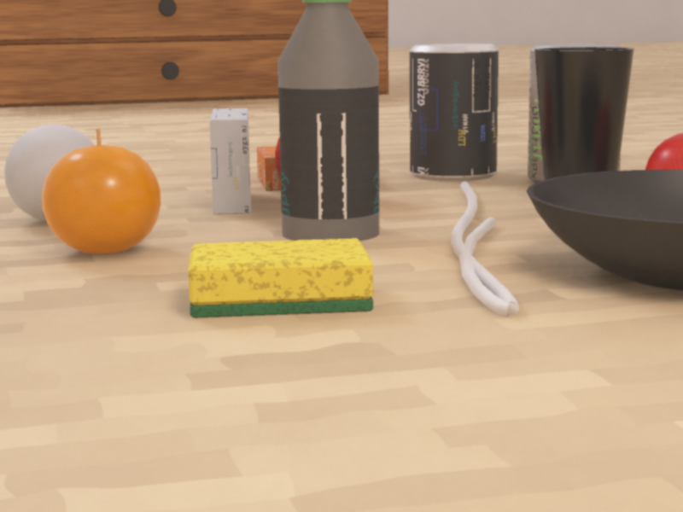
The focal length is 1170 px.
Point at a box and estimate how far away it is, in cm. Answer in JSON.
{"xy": [230, 161], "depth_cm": 81.8}
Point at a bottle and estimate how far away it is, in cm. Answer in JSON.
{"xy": [329, 128], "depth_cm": 70.5}
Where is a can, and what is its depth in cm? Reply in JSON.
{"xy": [453, 111], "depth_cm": 94.9}
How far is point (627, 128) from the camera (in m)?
1.35
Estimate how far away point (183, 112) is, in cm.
164.7
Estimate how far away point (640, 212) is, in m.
0.69
